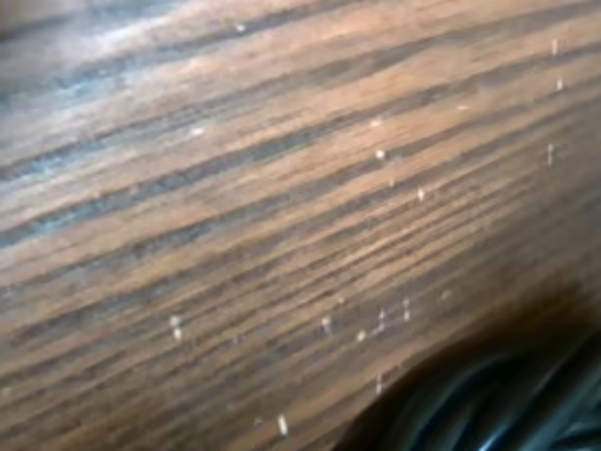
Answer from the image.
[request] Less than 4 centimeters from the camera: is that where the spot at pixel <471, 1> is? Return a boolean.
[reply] False
